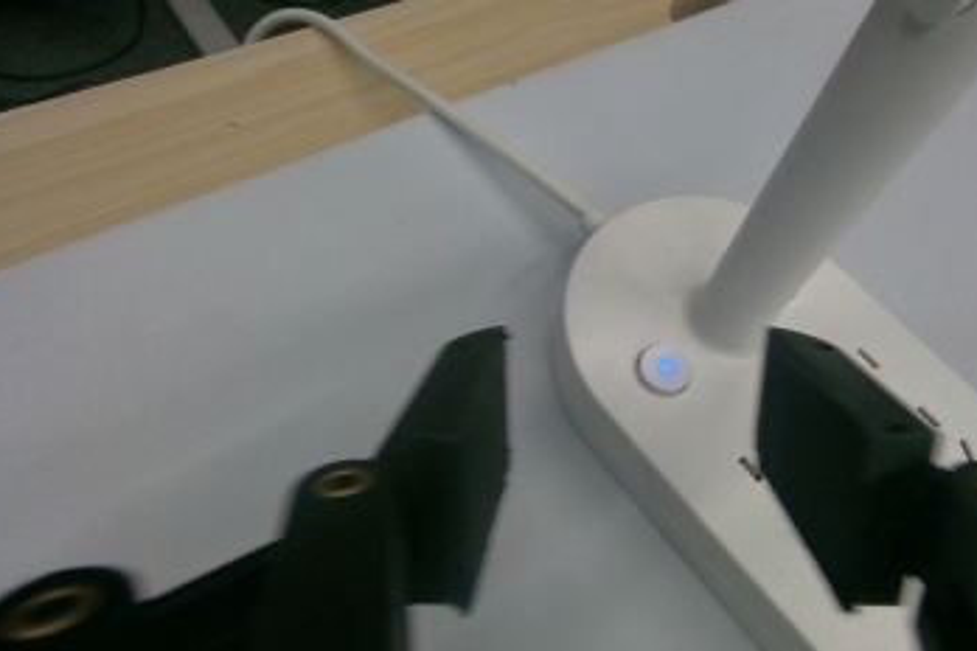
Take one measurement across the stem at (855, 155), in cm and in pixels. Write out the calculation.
Actual size ≈ 2.2 cm
Edge pixels: (806, 112), (889, 184)
Size in the image = √((889 - 806)² + (184 - 112)²) = 110 px
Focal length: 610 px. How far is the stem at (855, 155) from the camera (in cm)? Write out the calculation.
Distance = focal length × actual size / size in the image = 610 × 2.2 / 110 = 12.2 cm
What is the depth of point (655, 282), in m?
0.191
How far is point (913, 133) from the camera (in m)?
0.109
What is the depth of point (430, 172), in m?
0.238
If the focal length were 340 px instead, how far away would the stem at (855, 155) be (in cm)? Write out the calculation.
Distance = focal length × actual size / size in the image = 340 × 2.2 / 110 = 6.8 cm
